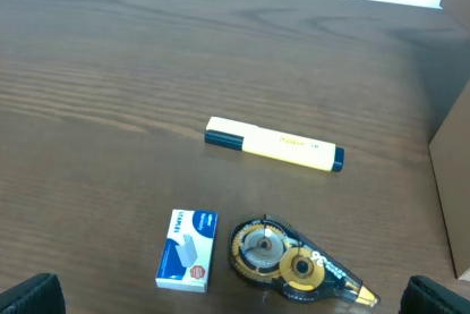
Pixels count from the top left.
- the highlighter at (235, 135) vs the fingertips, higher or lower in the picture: higher
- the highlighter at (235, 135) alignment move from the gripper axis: 0.2 inches right, 1.6 inches down
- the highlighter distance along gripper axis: 8.5 inches
